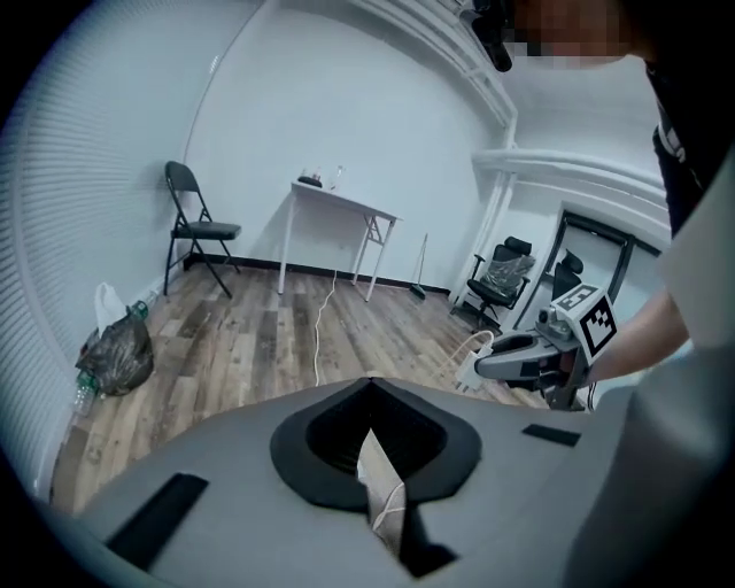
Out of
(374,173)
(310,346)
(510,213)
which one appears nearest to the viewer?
(310,346)

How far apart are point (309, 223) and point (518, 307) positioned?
2547mm

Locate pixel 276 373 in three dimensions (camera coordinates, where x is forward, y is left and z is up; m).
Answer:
(0.628, 0.383, -0.343)

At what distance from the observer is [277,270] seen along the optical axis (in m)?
1.58

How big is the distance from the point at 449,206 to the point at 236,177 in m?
2.38

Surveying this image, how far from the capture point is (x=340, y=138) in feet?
4.02

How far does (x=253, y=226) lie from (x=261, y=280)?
492mm

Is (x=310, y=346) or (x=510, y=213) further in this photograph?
(x=510, y=213)

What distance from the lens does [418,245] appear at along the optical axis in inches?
83.62

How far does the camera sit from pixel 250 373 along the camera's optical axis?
57.8 centimetres

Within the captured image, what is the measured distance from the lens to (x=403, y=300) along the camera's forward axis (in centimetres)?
191.6

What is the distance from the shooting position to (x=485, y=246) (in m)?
2.02

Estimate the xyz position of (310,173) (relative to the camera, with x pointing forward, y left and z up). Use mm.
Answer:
(1286, 500, 1014)

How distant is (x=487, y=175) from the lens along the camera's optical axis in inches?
81.26

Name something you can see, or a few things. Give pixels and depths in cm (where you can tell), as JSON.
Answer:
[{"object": "white table", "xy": [342, 200], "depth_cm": 105.2}, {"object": "office chair", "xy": [500, 270], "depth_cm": 182.8}, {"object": "folding chair", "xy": [196, 224]}]

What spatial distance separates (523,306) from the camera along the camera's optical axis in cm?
179.2

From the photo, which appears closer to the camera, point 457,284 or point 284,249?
point 284,249

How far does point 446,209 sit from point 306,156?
1.77m
